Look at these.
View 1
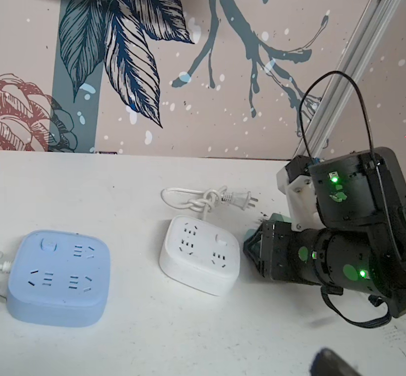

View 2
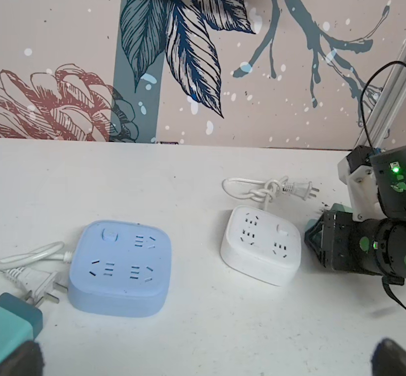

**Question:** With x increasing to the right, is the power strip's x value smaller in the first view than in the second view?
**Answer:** yes

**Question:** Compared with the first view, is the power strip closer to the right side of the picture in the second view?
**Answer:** yes

